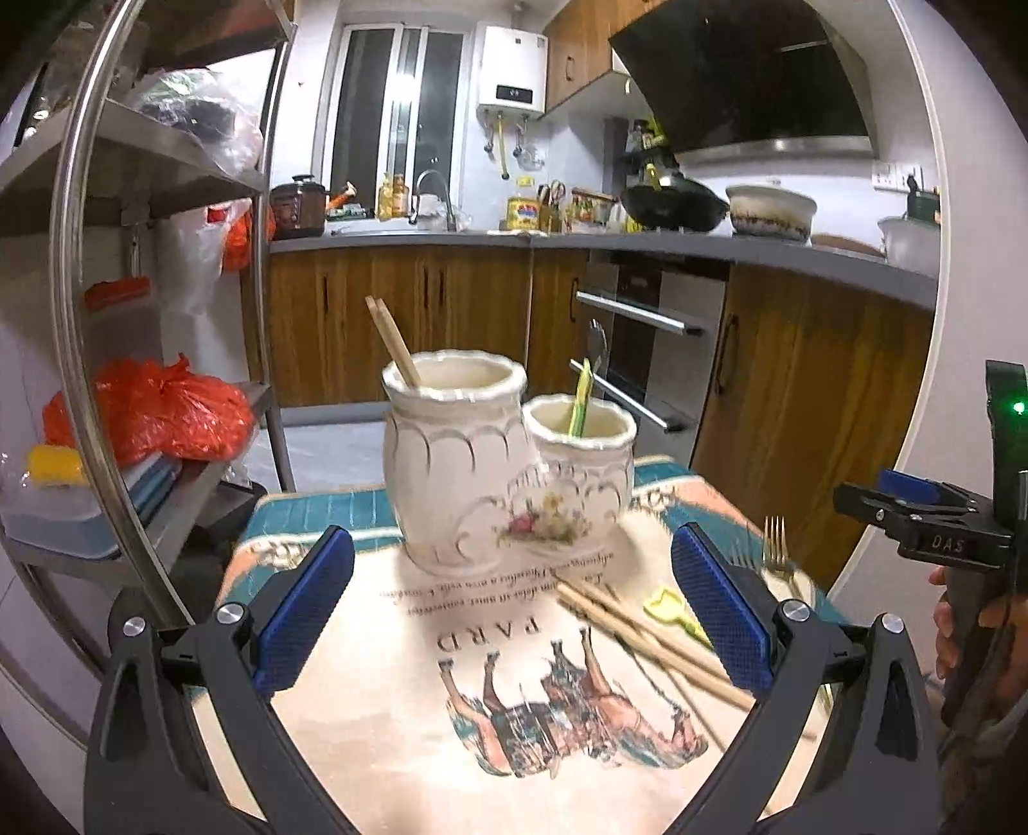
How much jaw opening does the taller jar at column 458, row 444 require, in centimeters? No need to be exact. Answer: Best guess: 9cm.
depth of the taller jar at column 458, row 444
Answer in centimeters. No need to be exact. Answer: Close to 21cm.
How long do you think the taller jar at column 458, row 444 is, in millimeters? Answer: Probably 151mm.
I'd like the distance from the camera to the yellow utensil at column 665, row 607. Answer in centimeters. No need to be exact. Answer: It's roughly 22cm from the lens.
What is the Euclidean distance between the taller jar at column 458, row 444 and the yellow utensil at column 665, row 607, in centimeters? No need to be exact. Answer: The distance is about 17cm.
